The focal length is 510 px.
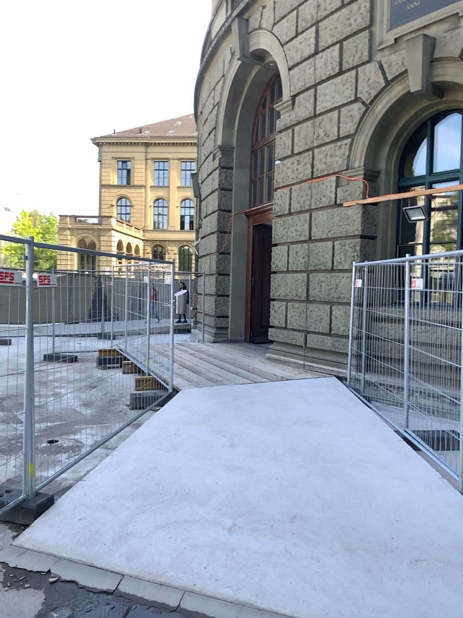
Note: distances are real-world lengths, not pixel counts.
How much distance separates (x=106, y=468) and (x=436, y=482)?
2677mm

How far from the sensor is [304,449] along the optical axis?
15.5 feet

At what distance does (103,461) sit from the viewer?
443 centimetres

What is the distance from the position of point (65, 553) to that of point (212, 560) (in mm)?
877

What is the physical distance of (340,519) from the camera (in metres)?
3.49

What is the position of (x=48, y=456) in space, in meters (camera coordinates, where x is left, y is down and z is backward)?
(1.65, 1.39, -4.64)

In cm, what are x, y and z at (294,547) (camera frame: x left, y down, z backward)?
(-39, 151, -315)

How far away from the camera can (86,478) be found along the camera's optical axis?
4090mm

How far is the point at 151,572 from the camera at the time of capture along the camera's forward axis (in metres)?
2.93

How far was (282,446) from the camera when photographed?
477cm

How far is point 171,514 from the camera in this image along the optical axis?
354 cm

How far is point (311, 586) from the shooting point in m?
2.80

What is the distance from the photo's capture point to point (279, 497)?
380 cm

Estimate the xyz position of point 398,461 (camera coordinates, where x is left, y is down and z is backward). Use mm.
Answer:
(-1473, 1397, -4516)
